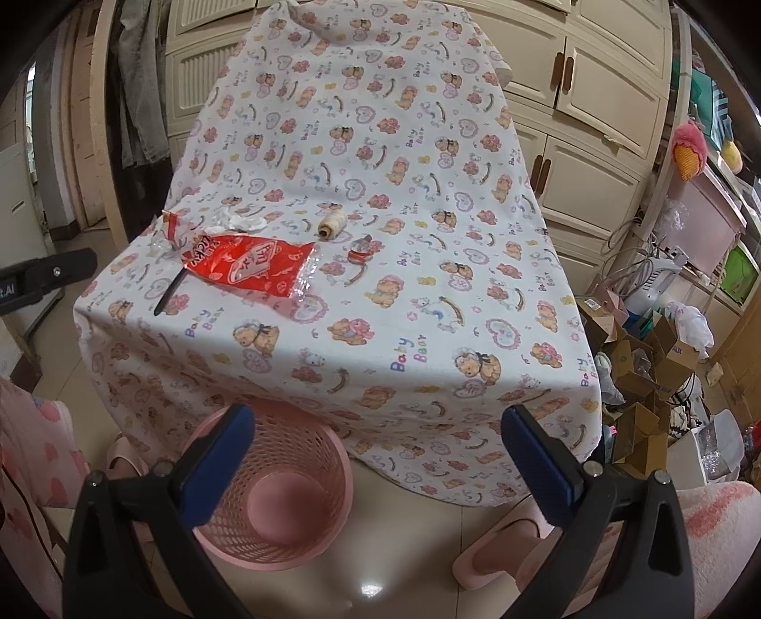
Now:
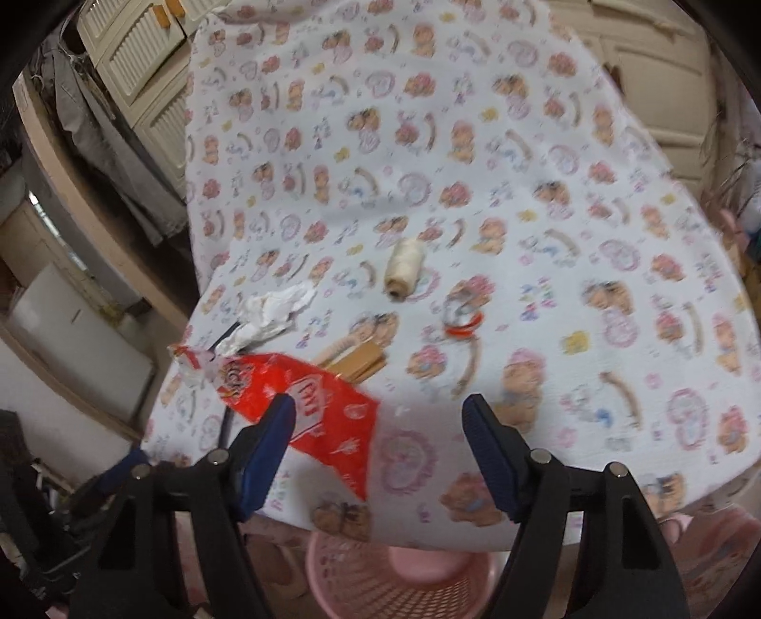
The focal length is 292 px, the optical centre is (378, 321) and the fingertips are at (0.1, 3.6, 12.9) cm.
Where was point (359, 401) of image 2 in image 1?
[299, 251]
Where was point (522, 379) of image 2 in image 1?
[388, 287]
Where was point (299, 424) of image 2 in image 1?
[249, 270]
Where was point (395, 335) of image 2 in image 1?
[316, 254]
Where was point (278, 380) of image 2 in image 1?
[238, 250]
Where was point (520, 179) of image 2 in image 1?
[427, 204]
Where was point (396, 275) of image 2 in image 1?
[327, 223]
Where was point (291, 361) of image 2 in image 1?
[254, 237]
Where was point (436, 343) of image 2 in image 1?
[341, 262]
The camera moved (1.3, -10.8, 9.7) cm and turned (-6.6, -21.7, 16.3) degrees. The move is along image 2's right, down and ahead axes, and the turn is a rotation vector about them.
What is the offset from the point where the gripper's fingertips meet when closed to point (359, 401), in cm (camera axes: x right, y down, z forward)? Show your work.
In image 1: (299, 251)
Lens distortion: small
Without the rotation = (299, 251) rotated by (6.6, 21.7, -16.3) degrees = (389, 228)
Shift in y = 228 - 401 = -173 px
Pixels from centre = 228 - 321 = -93 px
Depth = (focal length · move down - pixels from centre · move ahead) / shift = (292 · (-10.8) - (-93) · 9.7) / (-173) = (-3153.6 - (-902.1)) / (-173) = -2251.5 / (-173) = 13.0 cm
Right of the camera = (x - centre x) · depth / focal length = (359 - 378) · 13.0 / 292 = -0.8 cm
Down from the camera = (y - centre y) · depth / focal length = (401 - 321) · 13.0 / 292 = 3.6 cm
From the fingertips = (right, down, depth) - fingertips = (-0.8, 3.6, 13.0) - (0.1, 3.6, 12.9) = (-0.9, 0.0, 0.1) cm
Is that point where the fingertips would close? yes
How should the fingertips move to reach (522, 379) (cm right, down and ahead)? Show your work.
In image 1: (388, 287)
Lens distortion: large, but it mostly cancels out here
Without the rotation = (388, 287) rotated by (6.6, 21.7, -16.3) degrees = (489, 229)
Shift in y = 229 - 379 = -150 px
Pixels from centre = 229 - 321 = -92 px
Depth = (focal length · move down - pixels from centre · move ahead) / shift = (292 · (-10.8) - (-92) · 9.7) / (-150) = (-3153.6 - (-892.4)) / (-150) = -2261.2 / (-150) = 15.1 cm
Right of the camera ≈ 8.3 cm
Down from the camera ≈ 3.3 cm
From the fingertips = (right, down, depth) - fingertips = (8.3, 3.3, 15.1) - (0.1, 3.6, 12.9) = (8.2, -0.3, 2.2) cm
Is that point where the fingertips would close? no
